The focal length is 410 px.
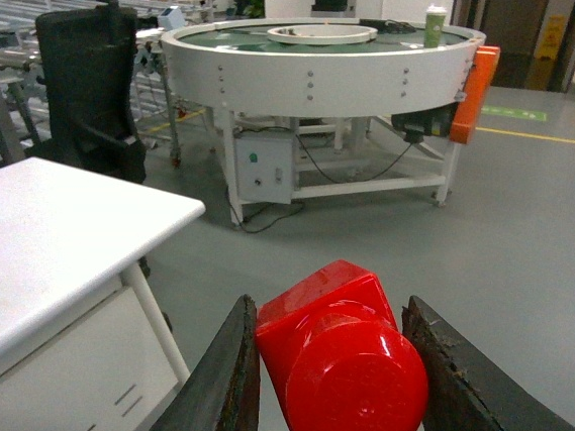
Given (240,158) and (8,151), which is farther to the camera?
(240,158)

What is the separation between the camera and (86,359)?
27.62 inches

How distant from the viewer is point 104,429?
0.744 meters

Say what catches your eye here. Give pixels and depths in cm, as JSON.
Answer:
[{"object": "red block", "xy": [349, 371], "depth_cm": 7.2}]

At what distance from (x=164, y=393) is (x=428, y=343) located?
903 millimetres

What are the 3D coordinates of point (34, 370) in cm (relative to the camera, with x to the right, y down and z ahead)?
(-39.5, 24.4, 62.6)

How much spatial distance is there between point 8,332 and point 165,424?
0.503m

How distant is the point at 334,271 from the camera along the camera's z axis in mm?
103

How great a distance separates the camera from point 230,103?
1.737 meters

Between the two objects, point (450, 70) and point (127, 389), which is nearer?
point (127, 389)

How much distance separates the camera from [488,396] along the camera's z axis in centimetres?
6.7

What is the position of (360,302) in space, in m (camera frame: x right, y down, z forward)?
(0.016, 0.020, 0.091)

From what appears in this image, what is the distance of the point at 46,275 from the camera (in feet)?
1.784

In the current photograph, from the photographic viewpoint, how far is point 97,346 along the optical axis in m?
0.720

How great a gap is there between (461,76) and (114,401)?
1.827 metres

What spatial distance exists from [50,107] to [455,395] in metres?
1.547

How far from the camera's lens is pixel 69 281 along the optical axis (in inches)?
20.90
